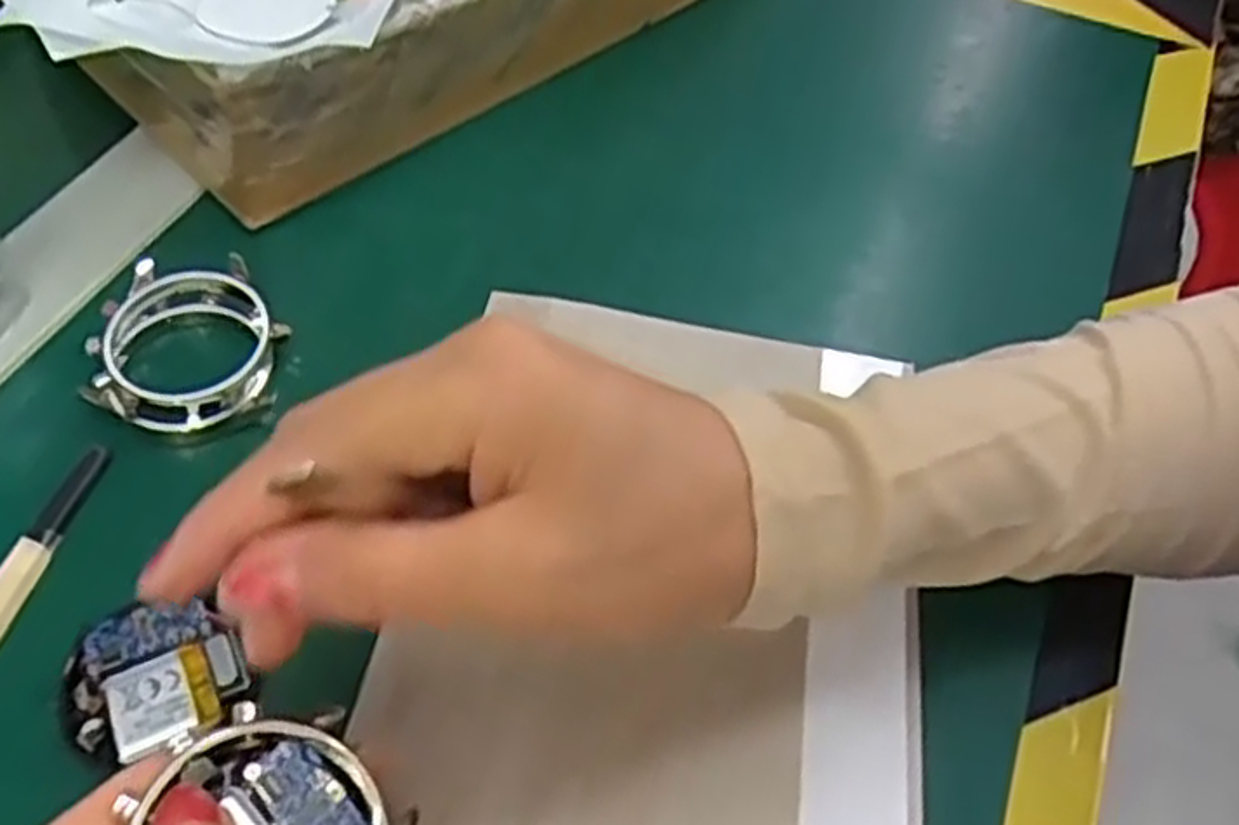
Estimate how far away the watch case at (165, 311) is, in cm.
31.6
